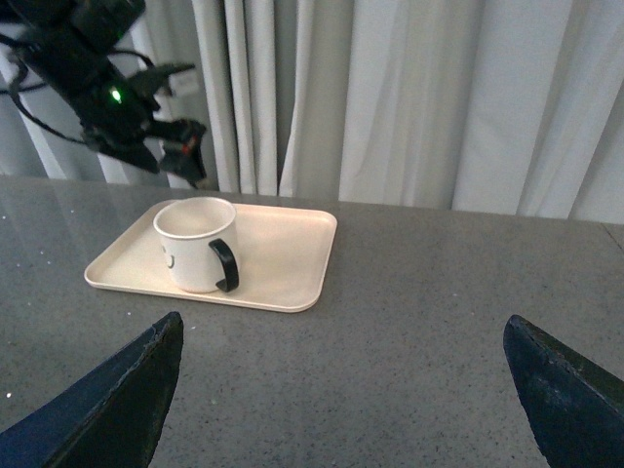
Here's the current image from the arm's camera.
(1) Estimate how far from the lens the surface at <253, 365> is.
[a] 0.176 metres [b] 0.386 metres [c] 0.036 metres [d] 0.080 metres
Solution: b
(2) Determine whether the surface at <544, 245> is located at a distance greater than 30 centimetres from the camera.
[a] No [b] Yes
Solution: b
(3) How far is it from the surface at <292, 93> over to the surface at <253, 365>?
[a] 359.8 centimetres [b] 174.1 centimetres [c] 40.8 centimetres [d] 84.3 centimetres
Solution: c
